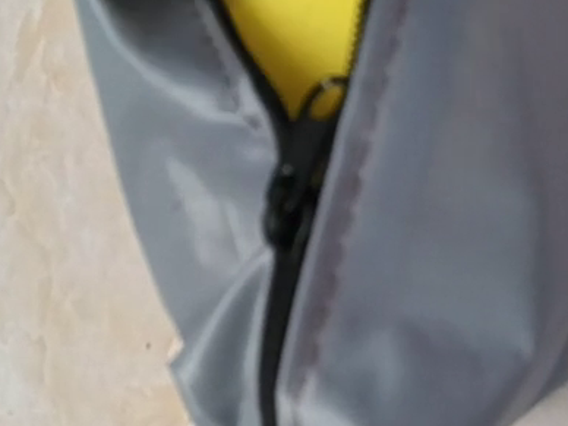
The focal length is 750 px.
how about point 526,205, is it farther than 200 mm from the camera
True or false?
false

Please tell me the depth of point 365,8 as seen from the camera. (in mm) Digits only.
85

Distance between point 526,205 and point 261,281 please
(in mm) Digits only.
38

Length of the straight line joining point 362,346 and point 475,384 (mm)? Digits only.
15

What's the distance to point 362,346 from the camera position (mm)? Digits only.
90

